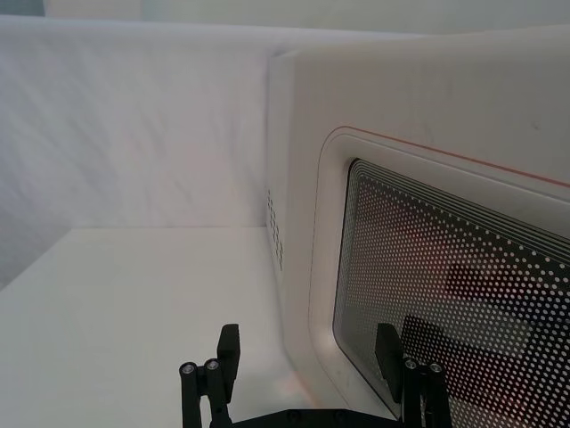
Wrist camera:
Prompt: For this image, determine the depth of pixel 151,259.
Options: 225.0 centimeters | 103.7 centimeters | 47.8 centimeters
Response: 47.8 centimeters

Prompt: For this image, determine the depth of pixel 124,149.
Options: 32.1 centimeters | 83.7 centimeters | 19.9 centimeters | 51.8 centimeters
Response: 51.8 centimeters

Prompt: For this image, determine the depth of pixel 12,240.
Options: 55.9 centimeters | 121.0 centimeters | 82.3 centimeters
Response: 55.9 centimeters

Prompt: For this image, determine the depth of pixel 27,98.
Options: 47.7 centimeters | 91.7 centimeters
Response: 47.7 centimeters

